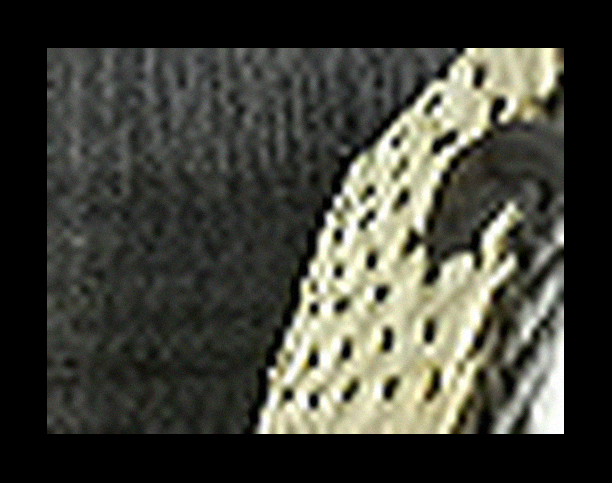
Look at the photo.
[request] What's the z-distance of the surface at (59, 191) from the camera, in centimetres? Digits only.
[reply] 28.6
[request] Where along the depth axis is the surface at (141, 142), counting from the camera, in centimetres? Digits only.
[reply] 30.0
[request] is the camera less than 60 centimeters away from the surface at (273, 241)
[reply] yes
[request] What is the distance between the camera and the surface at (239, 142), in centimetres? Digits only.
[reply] 31.3
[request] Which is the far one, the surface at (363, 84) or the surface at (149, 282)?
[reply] surface at (363, 84)
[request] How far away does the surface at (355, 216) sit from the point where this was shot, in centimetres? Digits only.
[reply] 26.8
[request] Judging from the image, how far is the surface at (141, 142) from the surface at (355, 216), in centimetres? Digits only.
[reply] 9.4
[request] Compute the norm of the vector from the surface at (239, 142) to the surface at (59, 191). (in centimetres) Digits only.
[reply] 7.5
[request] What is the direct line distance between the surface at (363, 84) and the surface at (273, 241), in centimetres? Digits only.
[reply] 8.6
